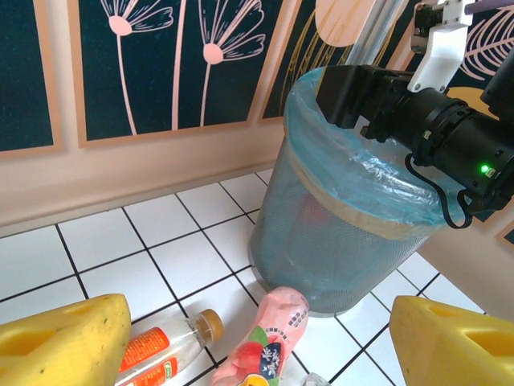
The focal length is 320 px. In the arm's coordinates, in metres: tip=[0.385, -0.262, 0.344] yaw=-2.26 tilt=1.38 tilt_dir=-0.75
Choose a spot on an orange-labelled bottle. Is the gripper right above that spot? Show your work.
Orange-labelled bottle: at (157, 358)
Going straight down, the gripper lands: below the picture
Offset right in the picture ≈ -0.026 m
Offset up in the picture ≈ 0.101 m
Picture right, in the arm's axes = (cos(yaw), sin(yaw)) = (cos(-2.26), sin(-2.26)) = (-0.636, -0.772)
Picture up, in the arm's axes = (-sin(yaw), cos(yaw)) = (0.772, -0.636)
Move = offset right × picture right + offset up × picture up = -0.026 × (-0.636, -0.772) + 0.101 × (0.772, -0.636) = (0.095, -0.044) m
Goal = tip + move = (0.385, -0.262) + (0.095, -0.044) = (0.480, -0.306) m
Distance to move = √(0.095² + (-0.044)²) = 0.105 m
Lined up (within 0.02 m)? 0.105 ≥ 0.02, so no
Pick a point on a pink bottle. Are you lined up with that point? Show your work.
Pink bottle: at (269, 342)
Going straight down, the gripper lands: below the picture
Offset right in the picture ≈ 0.096 m
Offset up in the picture ≈ 0.135 m
Picture right, in the arm's axes = (cos(yaw), sin(yaw)) = (cos(-2.26), sin(-2.26)) = (-0.636, -0.772)
Picture up, in the arm's axes = (-sin(yaw), cos(yaw)) = (0.772, -0.636)
Move = offset right × picture right + offset up × picture up = 0.096 × (-0.636, -0.772) + 0.135 × (0.772, -0.636) = (0.043, -0.160) m
Goal = tip + move = (0.385, -0.262) + (0.043, -0.160) = (0.428, -0.422) m
Distance to move = √(0.043² + (-0.160)²) = 0.166 m
Lined up (within 0.02 m)? 0.166 ≥ 0.02, so no
